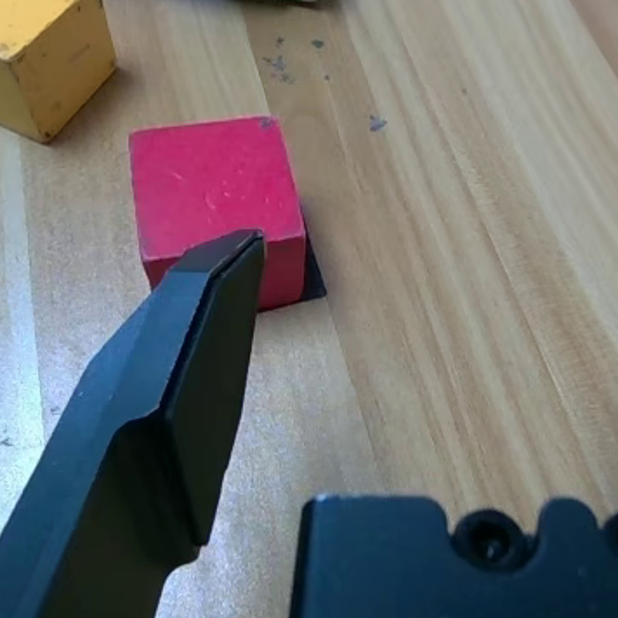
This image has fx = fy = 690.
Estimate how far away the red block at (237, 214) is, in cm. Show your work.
Physical span ≈ 3.9 cm
Endpoints: (137, 227), (299, 207)
Apparent span = √((299 - 137)² + (227 - 207)²) = 163 px
Distance from the camera = focal length · physical span / apparent span = 690 · 3.9 / 163 = 16.5 cm
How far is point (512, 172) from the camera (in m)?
0.241
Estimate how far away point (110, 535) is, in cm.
7.2
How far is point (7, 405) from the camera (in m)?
0.177
